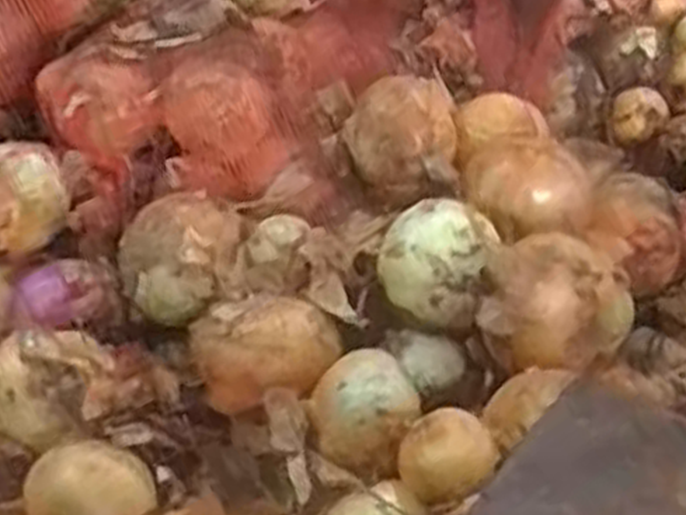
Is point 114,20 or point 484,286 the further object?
point 114,20

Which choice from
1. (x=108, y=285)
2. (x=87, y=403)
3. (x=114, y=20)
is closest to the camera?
(x=87, y=403)

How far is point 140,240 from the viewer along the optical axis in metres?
0.758

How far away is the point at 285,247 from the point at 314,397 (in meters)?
0.130

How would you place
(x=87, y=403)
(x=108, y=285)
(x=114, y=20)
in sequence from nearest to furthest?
1. (x=87, y=403)
2. (x=108, y=285)
3. (x=114, y=20)

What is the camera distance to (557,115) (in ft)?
3.190

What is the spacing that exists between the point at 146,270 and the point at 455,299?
0.743 feet

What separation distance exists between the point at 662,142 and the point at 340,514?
1.680 feet

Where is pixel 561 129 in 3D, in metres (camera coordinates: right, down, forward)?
(0.213, -0.124, 0.978)

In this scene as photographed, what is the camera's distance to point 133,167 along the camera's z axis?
31.82 inches

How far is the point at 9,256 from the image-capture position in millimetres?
781

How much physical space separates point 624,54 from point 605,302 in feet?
1.217

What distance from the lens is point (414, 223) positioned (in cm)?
71.8

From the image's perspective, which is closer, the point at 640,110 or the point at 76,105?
the point at 76,105

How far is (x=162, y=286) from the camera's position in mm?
738

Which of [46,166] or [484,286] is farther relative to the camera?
[46,166]

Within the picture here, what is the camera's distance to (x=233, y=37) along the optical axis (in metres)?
0.840

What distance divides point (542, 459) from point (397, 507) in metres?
0.169

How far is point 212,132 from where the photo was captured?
2.596 feet

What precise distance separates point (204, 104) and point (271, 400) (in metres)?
0.250

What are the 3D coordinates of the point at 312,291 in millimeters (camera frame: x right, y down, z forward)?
(-22, 25, 736)

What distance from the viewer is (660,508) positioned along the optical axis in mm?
460

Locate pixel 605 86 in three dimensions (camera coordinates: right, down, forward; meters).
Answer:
(0.253, -0.165, 0.970)
